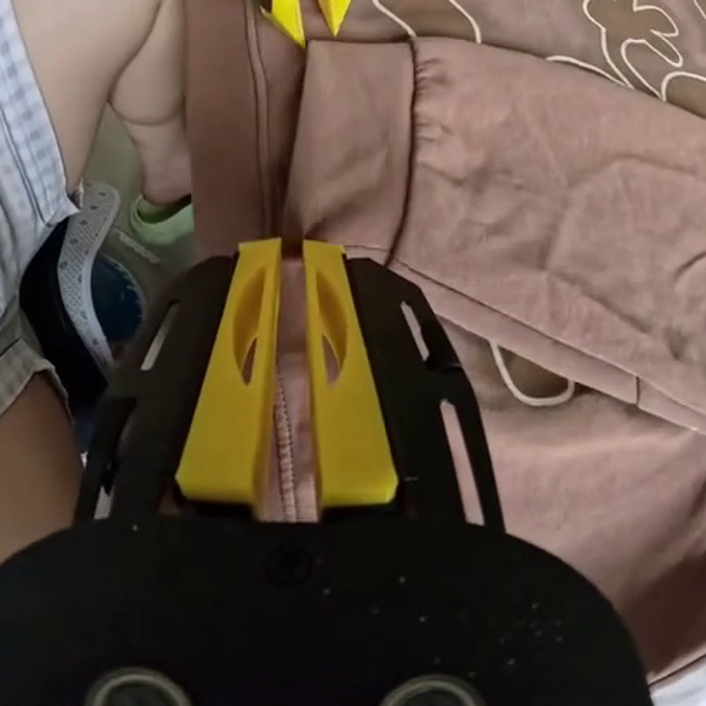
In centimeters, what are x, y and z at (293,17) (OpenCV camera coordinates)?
(-2.4, -15.5, 14.4)

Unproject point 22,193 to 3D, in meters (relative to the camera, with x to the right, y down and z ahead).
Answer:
(-0.277, -0.120, 0.244)

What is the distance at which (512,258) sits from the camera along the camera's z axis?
0.162 m

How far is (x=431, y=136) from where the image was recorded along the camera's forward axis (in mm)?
160

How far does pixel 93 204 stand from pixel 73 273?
0.358ft

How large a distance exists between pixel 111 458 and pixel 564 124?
0.220 metres

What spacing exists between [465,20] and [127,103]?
0.323 m

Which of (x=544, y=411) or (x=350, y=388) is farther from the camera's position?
(x=544, y=411)

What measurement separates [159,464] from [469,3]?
0.865 feet

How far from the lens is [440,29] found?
17.0 centimetres

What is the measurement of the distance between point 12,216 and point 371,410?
0.357 m

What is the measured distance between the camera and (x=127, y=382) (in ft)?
0.245

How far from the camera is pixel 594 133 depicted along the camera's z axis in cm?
16.4

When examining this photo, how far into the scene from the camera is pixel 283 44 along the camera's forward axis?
0.163 metres

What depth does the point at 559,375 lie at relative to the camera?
170 millimetres

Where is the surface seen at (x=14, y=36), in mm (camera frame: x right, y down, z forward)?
(-243, -215, 159)

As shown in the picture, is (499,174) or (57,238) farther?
(57,238)

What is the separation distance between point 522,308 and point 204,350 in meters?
0.131

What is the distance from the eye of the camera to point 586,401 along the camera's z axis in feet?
0.558

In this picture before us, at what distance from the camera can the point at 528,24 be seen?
0.565ft

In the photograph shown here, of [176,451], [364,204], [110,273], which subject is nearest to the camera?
[176,451]

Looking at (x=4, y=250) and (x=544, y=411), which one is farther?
(x=4, y=250)

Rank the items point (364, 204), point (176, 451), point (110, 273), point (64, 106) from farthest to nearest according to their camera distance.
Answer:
point (110, 273), point (64, 106), point (364, 204), point (176, 451)
